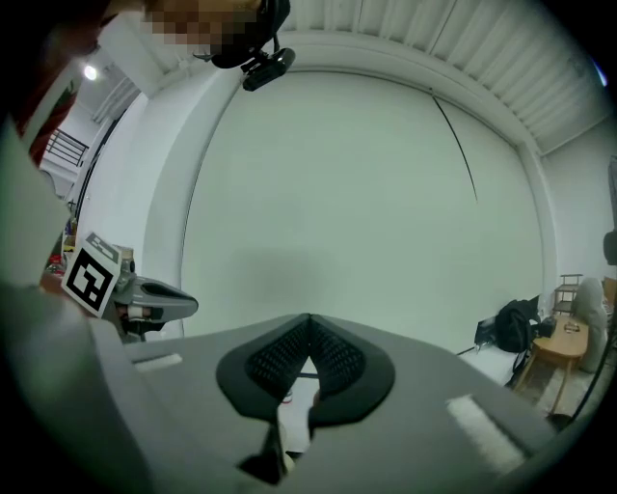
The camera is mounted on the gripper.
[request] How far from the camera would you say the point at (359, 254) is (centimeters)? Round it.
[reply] approximately 58 centimeters
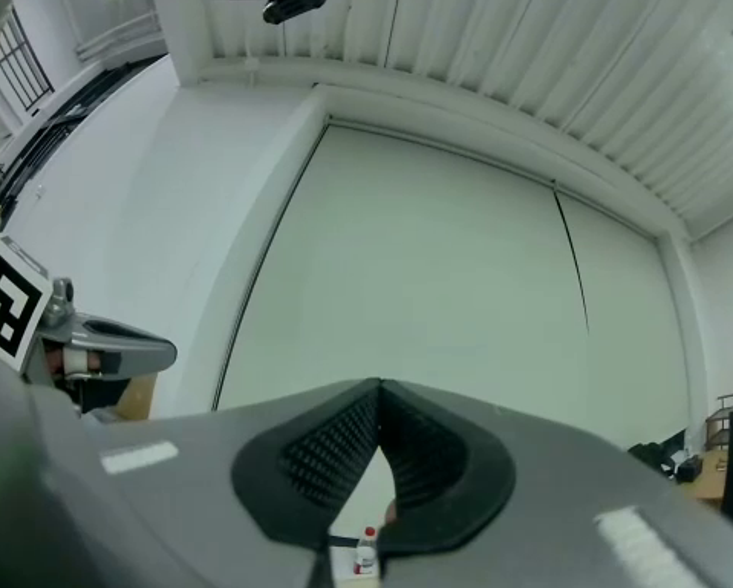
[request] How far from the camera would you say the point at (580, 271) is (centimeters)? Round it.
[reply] approximately 108 centimeters
